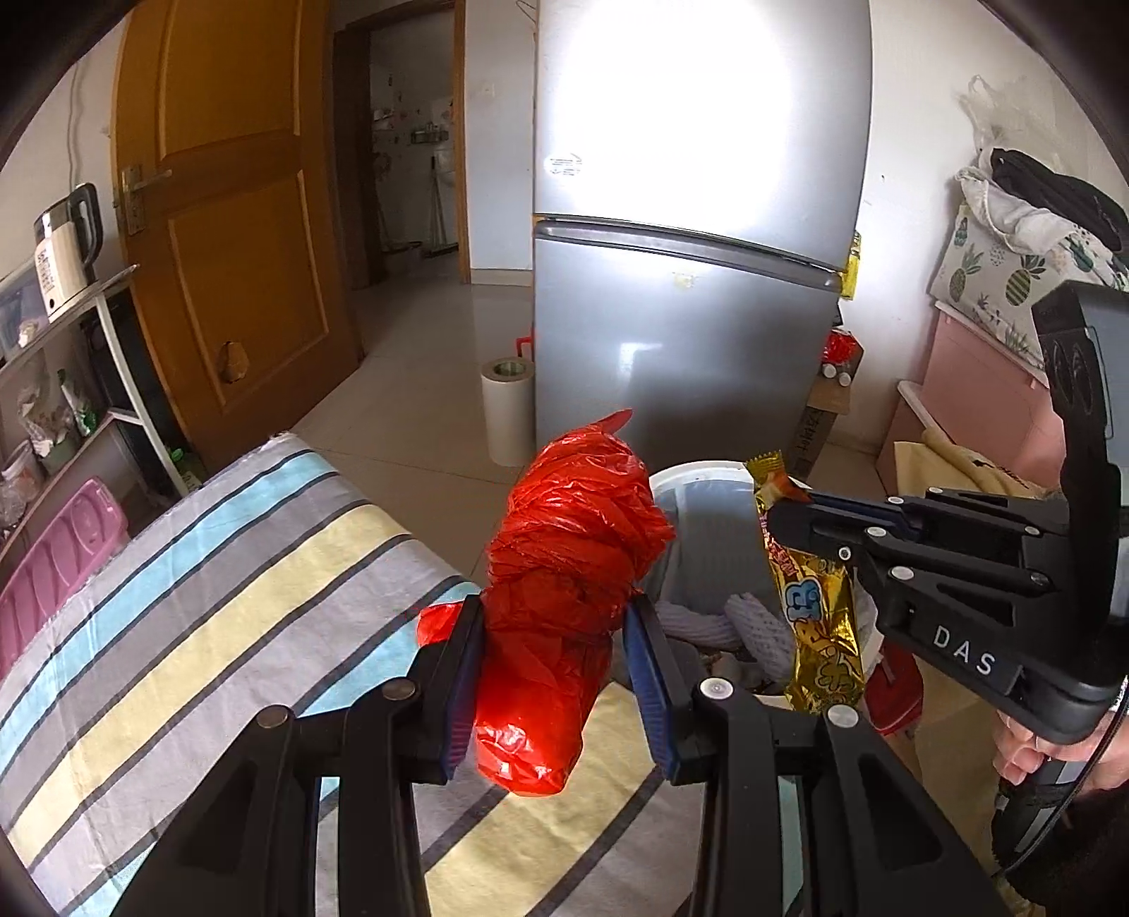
how wide the crumpled red plastic bag at [564, 564] is? Reply in plain English. -> Roughly 39 mm.
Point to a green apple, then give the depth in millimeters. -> I can't see the green apple here.
Give the pixel coordinates of any bin. -> [671, 480]
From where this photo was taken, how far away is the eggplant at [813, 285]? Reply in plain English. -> I can't see the eggplant here.
The paper roll is how far from the camera? Reply in plain English. -> 977 mm, roughly.
